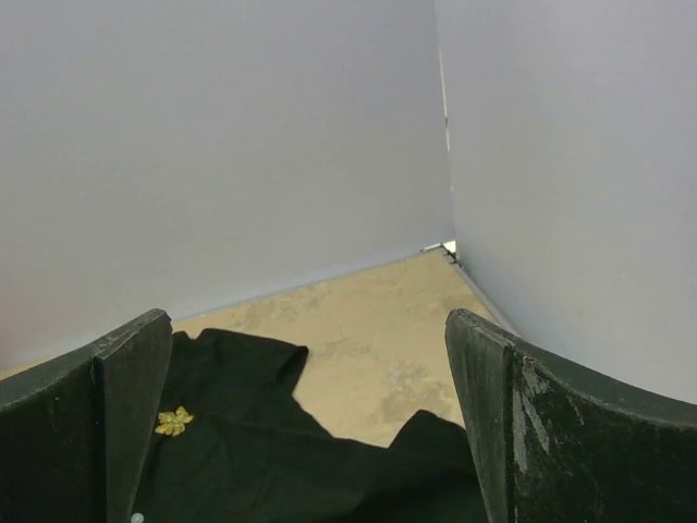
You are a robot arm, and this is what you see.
What's the distance from my viewpoint to the point at (x=391, y=399)? Reply in plain English.
Answer:
I'd estimate 53.8 cm.
In terms of depth, which comes first from the camera: the point at (x=387, y=417) or the point at (x=429, y=146)? Reply in plain English.
Answer:
It looks like the point at (x=387, y=417) is nearer.
Kindly provide the distance between the point at (x=391, y=399) and the point at (x=429, y=146). Reply in plain English.
Answer:
My estimate is 40.0 cm.
What distance separates the point at (x=147, y=43) from the point at (x=102, y=309)? Reply in plain English.
Answer:
That's roughly 42.4 cm.
Need depth of the point at (x=676, y=72) from the camera. Reply in plain English.
Answer:
The point at (x=676, y=72) sits about 31.3 cm away.
Let me know the depth of the point at (x=102, y=309). Reply in plain English.
Answer:
The point at (x=102, y=309) sits about 75.6 cm away.
